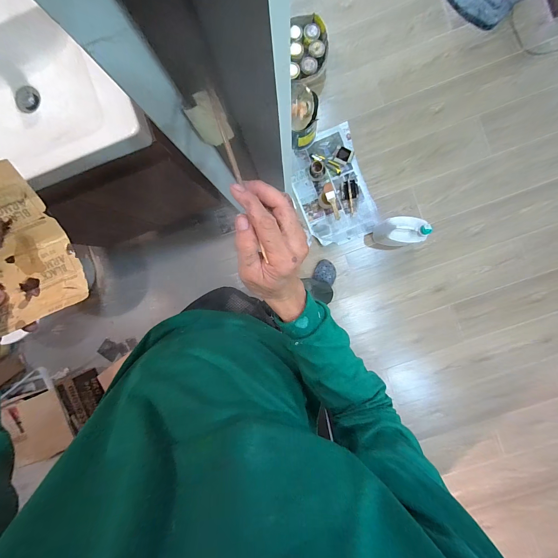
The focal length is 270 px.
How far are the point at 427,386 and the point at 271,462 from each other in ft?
4.697

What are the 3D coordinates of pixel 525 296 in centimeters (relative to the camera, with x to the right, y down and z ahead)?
(115.2, 8.2, 127.3)

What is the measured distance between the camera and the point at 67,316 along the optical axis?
1396 mm

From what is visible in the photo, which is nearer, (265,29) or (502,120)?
(265,29)

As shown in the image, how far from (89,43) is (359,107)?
1.401 metres

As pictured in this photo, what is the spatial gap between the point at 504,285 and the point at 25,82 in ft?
6.079

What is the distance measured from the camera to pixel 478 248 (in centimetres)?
132.7

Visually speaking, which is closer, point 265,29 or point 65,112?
point 265,29

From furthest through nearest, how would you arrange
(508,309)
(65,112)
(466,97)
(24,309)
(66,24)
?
(508,309) > (466,97) > (65,112) > (24,309) > (66,24)

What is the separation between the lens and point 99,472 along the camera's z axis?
0.235 metres

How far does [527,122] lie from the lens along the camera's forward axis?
3.910 ft

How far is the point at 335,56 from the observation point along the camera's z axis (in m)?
1.295

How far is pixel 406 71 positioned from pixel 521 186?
2.448 feet

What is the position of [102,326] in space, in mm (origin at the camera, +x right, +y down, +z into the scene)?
(-927, 248, 1433)

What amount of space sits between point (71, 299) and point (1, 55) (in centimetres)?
76.3

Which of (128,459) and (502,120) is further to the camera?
(502,120)

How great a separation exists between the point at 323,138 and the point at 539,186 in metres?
0.984

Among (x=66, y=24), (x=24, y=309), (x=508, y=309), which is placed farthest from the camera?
(x=508, y=309)

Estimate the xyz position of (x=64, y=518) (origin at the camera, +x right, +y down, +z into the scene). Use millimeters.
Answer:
(-158, 176, 201)

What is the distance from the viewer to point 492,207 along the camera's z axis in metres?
1.279

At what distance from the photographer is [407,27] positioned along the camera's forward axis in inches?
49.41

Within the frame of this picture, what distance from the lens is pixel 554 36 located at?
3.946 feet

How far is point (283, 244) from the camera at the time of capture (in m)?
0.259
